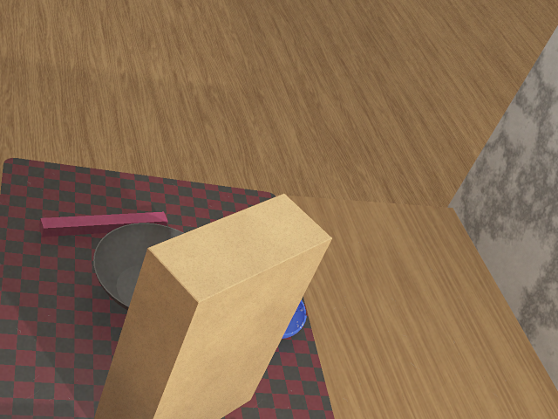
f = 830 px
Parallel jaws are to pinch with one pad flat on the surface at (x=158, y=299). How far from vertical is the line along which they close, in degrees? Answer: 90 degrees
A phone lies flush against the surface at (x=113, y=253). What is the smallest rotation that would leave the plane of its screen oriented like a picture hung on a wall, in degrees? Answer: 42 degrees
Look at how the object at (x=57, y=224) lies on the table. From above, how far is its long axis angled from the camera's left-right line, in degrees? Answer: 24 degrees
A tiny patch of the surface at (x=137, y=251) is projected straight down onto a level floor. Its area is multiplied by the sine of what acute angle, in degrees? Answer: 46 degrees
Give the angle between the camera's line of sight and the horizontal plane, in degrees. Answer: 38 degrees
